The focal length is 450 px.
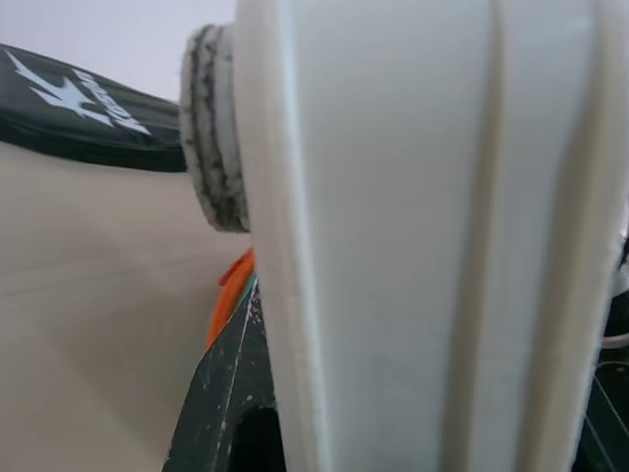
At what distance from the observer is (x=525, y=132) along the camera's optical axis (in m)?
0.052

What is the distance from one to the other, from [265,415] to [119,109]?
628 millimetres

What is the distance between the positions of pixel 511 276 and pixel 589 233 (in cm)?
1.1

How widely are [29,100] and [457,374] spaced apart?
584mm

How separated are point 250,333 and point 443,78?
47mm

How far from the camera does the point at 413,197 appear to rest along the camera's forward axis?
5.5 centimetres

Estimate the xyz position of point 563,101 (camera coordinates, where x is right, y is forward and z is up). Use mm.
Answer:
(29, 51, 16)

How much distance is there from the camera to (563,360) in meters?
0.058

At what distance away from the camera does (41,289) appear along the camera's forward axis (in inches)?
12.72

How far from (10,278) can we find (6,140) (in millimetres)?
219

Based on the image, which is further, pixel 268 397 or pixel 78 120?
pixel 78 120

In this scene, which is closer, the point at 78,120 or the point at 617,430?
the point at 617,430

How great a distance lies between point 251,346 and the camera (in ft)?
0.230

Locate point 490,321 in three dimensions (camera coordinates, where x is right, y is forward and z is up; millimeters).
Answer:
(23, 58, -11)

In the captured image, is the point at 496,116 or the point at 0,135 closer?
the point at 496,116

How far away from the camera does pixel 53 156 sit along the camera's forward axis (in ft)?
1.600

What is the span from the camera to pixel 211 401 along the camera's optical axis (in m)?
0.063

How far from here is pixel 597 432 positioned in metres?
0.064

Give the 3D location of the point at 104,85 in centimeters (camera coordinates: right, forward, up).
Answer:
(-30.8, 66.4, 22.1)

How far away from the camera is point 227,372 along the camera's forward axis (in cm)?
6.7
